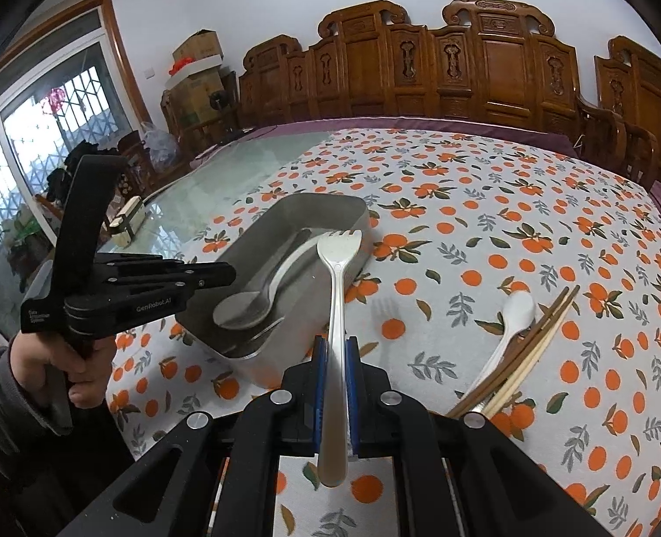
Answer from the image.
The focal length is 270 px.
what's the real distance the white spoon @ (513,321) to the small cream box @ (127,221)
About 791 mm.

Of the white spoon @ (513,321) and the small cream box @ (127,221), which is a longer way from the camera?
The small cream box.

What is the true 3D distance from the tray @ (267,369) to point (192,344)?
About 129 mm.

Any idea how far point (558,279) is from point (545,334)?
About 78 mm.

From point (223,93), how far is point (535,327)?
About 2041 mm.

